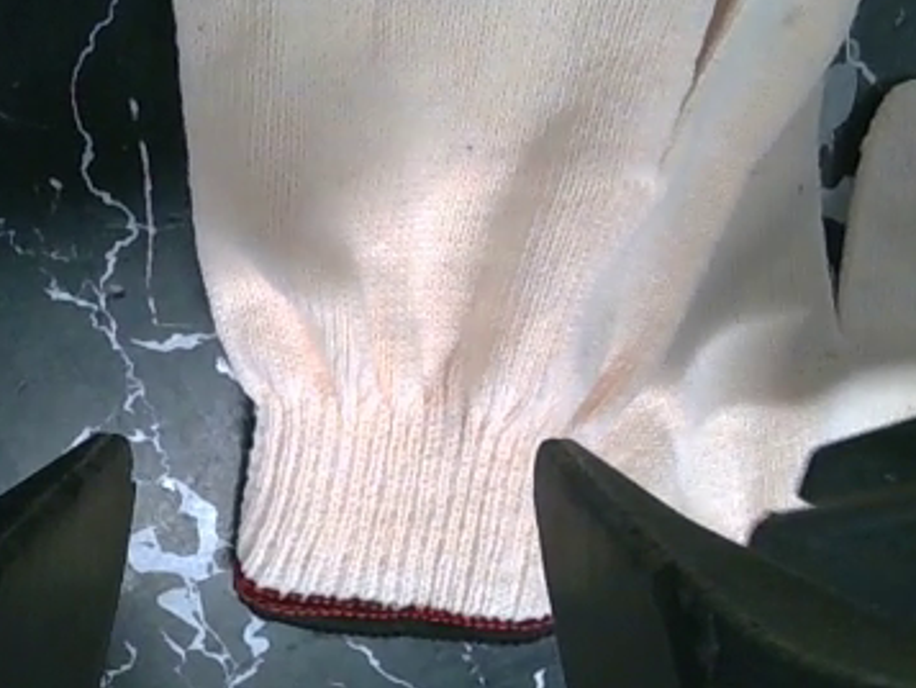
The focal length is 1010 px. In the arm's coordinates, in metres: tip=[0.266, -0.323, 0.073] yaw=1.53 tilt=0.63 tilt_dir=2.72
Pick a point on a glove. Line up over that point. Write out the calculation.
Glove: pixel (781, 368)
Where the gripper would land: (268, 356)
Offset right in the image ≈ 0.121 m
Offset up in the image ≈ -0.013 m
Image right, in the arm's axes = (cos(yaw), sin(yaw)) = (cos(1.53), sin(1.53)) = (0.041, 0.999)
Image up, in the arm's axes = (-sin(yaw), cos(yaw)) = (-0.999, 0.041)
Move = offset right × image right + offset up × image up = 0.121 × (0.041, 0.999) + (-0.013) × (-0.999, 0.041) = (0.018, 0.120) m
New position = tip + move = (0.266, -0.323) + (0.018, 0.120) = (0.284, -0.203) m
Distance to move = √(0.018² + 0.120²) = 0.121 m
Lined up to begin with (within 0.02 m)? 0.121 ≥ 0.02, so no
